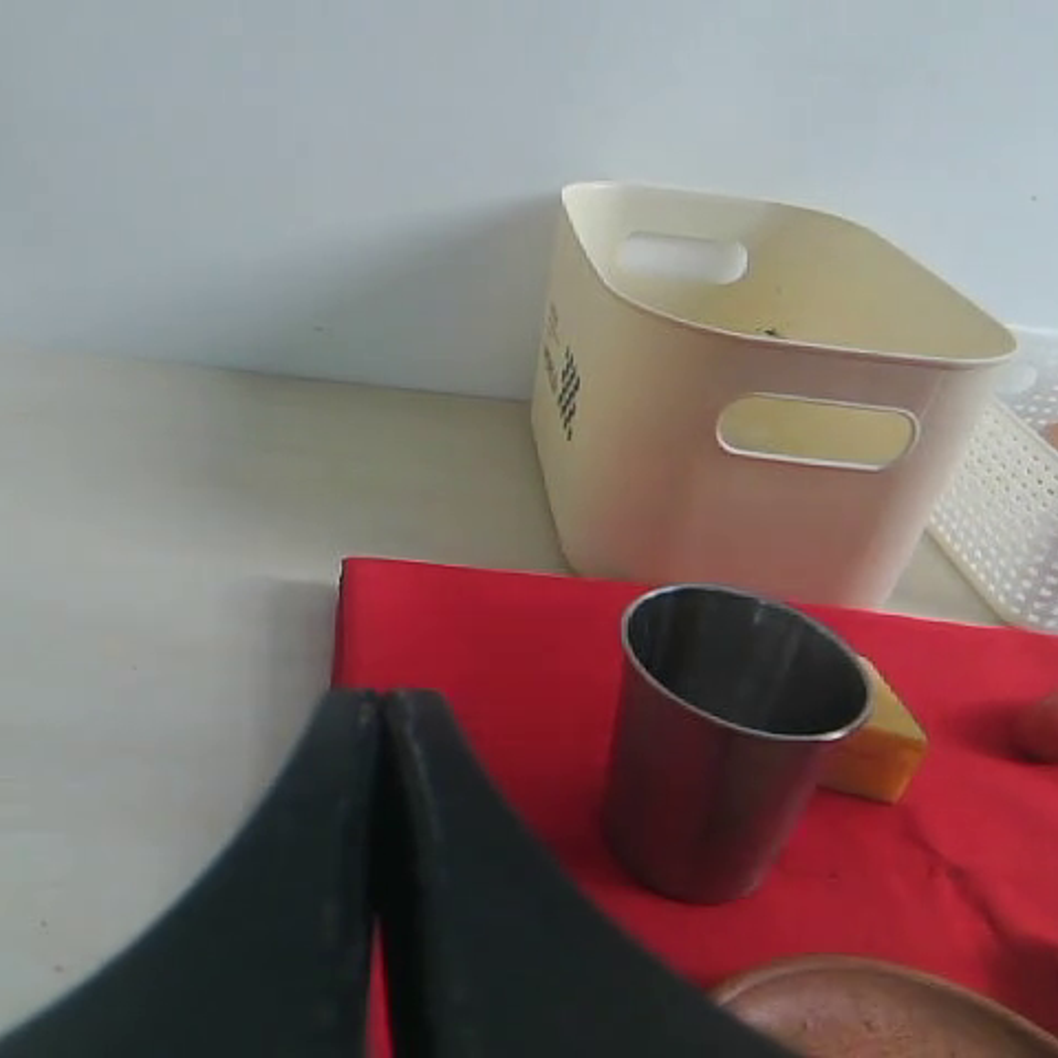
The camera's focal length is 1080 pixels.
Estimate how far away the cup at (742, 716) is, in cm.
34.1
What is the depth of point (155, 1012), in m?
0.061
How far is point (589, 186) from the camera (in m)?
0.618
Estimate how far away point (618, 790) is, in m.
0.351
